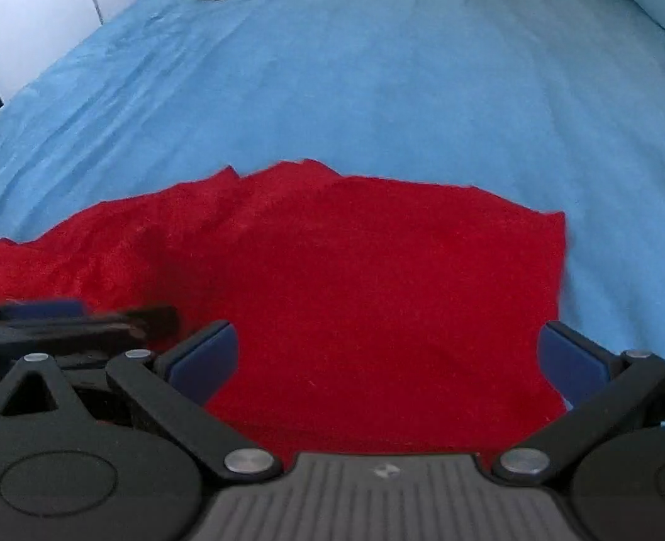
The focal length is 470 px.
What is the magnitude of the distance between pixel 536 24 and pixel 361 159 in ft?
1.330

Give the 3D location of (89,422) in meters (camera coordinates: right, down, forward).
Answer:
(-0.040, 0.025, 0.067)

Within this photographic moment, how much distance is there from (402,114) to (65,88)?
24.48 inches

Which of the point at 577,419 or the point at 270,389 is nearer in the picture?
the point at 577,419

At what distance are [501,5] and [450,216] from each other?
53.5 centimetres

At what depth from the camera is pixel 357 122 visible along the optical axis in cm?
43.2

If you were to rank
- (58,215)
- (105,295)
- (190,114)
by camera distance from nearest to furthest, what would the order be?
1. (105,295)
2. (58,215)
3. (190,114)

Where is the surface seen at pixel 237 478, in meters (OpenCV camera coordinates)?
(-0.014, 0.029, 0.060)

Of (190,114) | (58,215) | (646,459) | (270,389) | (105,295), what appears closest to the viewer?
(646,459)

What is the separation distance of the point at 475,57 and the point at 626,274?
1.212 feet

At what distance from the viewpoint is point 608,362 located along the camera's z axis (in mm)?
87

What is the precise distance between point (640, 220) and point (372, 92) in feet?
1.009

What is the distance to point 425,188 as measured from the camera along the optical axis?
1.103ft

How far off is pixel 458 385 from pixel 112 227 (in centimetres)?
30.8

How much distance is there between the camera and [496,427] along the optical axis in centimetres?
20.2

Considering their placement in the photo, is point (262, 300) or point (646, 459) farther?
point (262, 300)

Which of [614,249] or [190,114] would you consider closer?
[614,249]

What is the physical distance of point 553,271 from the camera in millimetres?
259

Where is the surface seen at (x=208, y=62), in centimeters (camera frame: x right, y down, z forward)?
(-18.9, -29.9, 62.4)

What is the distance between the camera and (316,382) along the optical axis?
24.0cm

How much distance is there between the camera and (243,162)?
412 millimetres

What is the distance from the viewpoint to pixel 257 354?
260 mm

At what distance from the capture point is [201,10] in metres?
0.857
